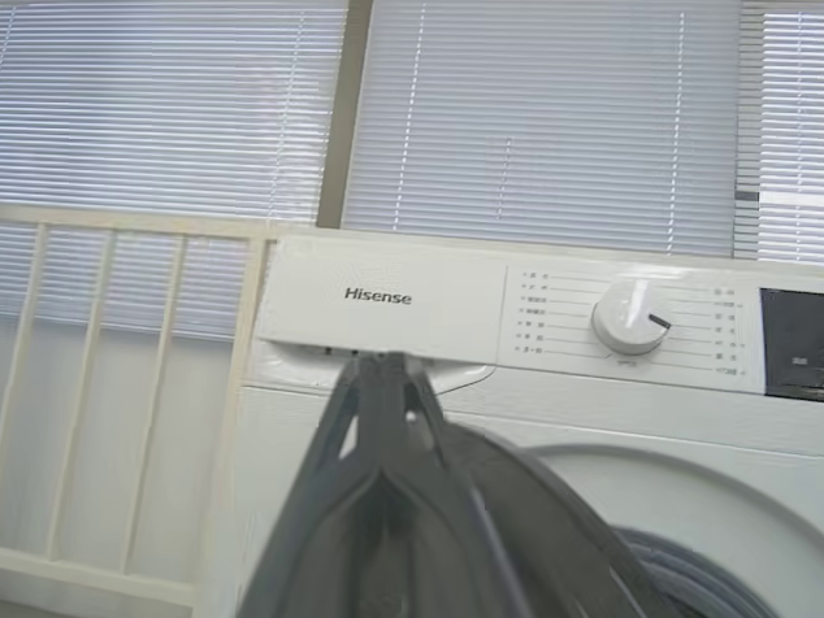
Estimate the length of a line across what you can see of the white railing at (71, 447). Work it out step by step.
Actual size ≈ 69.2 cm
Edge pixels: (59, 579), (93, 211)
Size in the image = √((93 − 59)² + (579 − 211)²) = 370 px
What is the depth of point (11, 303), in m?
1.264
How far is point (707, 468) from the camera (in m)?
0.414
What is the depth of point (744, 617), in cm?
40.4
